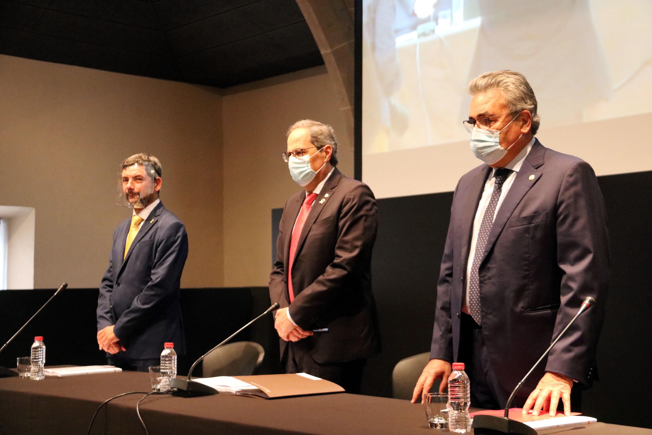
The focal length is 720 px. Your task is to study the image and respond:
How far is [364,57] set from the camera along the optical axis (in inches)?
186

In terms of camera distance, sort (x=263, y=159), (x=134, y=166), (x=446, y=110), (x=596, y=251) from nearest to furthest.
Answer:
(x=596, y=251), (x=134, y=166), (x=446, y=110), (x=263, y=159)

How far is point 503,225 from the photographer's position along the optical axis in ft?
6.70

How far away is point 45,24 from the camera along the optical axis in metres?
6.41

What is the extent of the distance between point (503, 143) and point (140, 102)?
20.0ft

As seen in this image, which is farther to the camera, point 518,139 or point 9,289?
point 9,289

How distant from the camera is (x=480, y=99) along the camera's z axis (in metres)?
2.13

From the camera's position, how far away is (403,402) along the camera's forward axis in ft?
6.33

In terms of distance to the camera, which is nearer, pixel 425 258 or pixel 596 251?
pixel 596 251

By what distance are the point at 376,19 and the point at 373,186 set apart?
108cm

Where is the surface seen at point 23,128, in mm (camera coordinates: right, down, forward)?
(-2822, -828, 6727)

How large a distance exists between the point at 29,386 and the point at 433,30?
303cm

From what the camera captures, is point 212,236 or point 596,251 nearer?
point 596,251

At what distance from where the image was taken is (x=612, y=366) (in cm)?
360

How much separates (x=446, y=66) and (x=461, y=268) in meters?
2.35

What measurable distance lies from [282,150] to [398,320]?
337 centimetres

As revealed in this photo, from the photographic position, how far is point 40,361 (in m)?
2.57

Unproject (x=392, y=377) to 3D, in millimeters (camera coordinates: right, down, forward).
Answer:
(233, 560, 2520)

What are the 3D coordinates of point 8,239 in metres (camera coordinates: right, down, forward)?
(-3.12, 0.22, 7.09)

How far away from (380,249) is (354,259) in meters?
2.01

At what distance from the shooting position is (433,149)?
4254 mm

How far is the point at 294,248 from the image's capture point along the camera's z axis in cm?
293

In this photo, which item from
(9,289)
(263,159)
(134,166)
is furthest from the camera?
(263,159)
